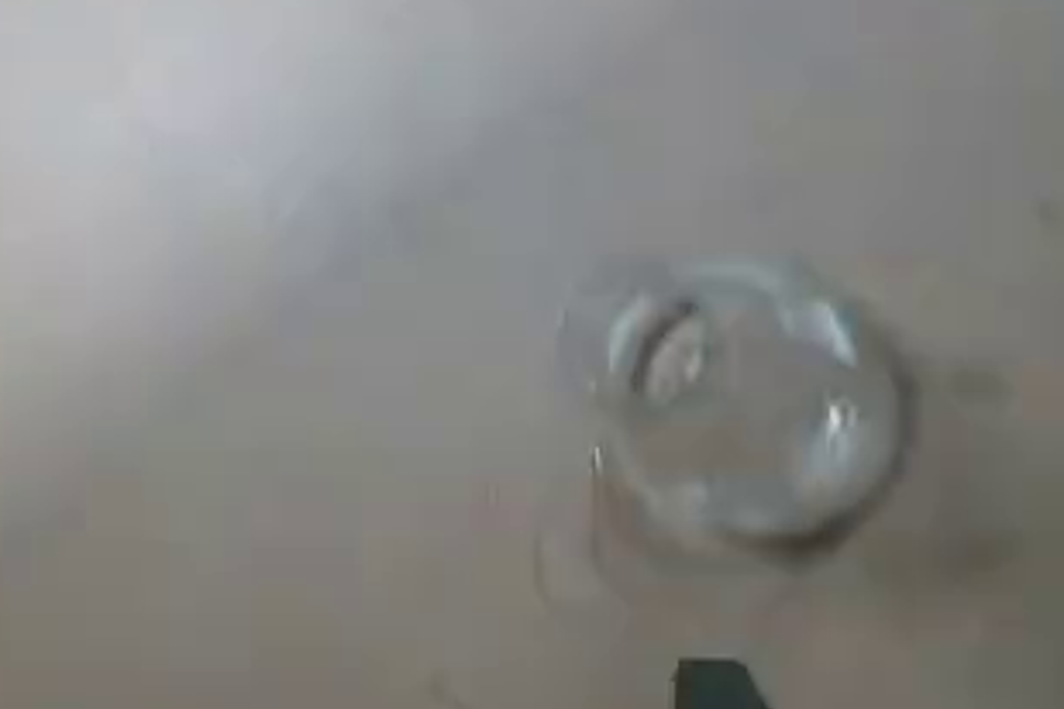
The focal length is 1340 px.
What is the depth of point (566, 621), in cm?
44.2
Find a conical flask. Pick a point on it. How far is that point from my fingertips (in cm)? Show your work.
Where the fingertips would meet: pixel (293, 672), depth ≈ 15.6 cm
Conical flask: pixel (745, 397), depth ≈ 43.4 cm
Ahead = object depth − fingertip depth = 43.4 − 15.6 = 27.8 cm
Right of the fingertips ≈ 13.2 cm
Down from the fingertips ≈ 0.8 cm
Distance = √(ahead² + right² + down²) = √(27.8² + 13.2² + 0.8²) = 30.8 cm
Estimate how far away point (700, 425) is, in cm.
43.8
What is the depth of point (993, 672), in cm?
38.6
